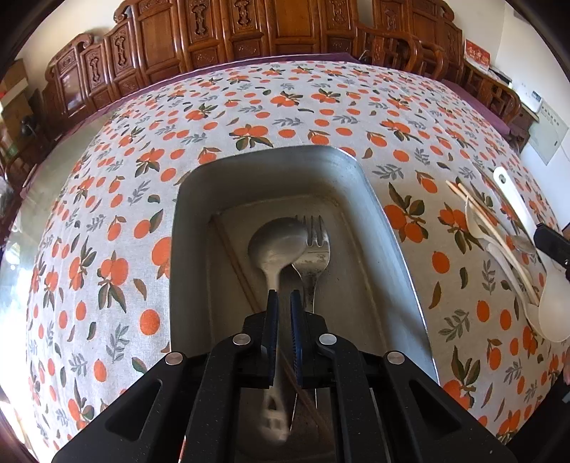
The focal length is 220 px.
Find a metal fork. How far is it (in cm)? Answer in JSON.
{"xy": [311, 264], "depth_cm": 14.1}
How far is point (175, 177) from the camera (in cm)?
21.4
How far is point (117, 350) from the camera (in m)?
0.13
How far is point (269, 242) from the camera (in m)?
0.15
